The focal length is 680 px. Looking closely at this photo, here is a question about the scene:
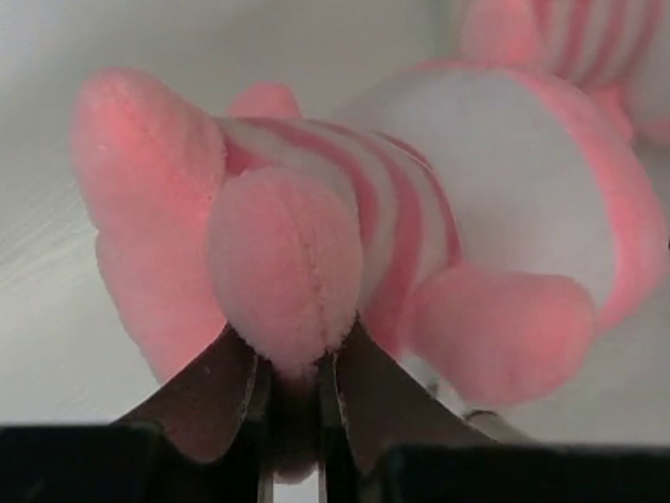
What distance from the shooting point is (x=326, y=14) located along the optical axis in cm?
42.3

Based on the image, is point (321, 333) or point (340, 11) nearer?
point (321, 333)

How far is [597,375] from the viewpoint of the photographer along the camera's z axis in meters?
0.414

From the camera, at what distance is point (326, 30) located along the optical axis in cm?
42.3

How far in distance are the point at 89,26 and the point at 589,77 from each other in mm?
283

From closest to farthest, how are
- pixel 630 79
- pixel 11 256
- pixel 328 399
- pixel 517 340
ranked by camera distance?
pixel 328 399 < pixel 517 340 < pixel 630 79 < pixel 11 256

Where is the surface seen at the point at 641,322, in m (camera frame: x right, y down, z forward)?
(0.185, 0.042, 0.419)

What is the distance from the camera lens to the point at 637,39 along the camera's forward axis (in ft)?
1.111

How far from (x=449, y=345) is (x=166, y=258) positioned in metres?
0.066

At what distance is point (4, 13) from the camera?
1.239ft

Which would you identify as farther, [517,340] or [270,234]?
[517,340]

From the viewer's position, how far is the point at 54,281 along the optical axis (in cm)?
39.1

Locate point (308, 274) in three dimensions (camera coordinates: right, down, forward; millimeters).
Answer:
(-4, 3, 108)

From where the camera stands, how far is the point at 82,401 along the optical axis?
0.399 metres

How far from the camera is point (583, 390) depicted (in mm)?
413

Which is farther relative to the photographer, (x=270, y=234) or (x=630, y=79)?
(x=630, y=79)

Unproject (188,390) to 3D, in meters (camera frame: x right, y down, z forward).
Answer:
(-0.018, 0.017, 0.086)

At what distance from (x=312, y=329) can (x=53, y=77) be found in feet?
1.121

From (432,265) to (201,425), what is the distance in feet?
0.333

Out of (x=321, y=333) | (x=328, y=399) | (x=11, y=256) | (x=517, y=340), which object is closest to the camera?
(x=328, y=399)

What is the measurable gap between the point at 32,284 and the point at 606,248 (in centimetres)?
32.3

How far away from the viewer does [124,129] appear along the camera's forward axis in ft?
0.432
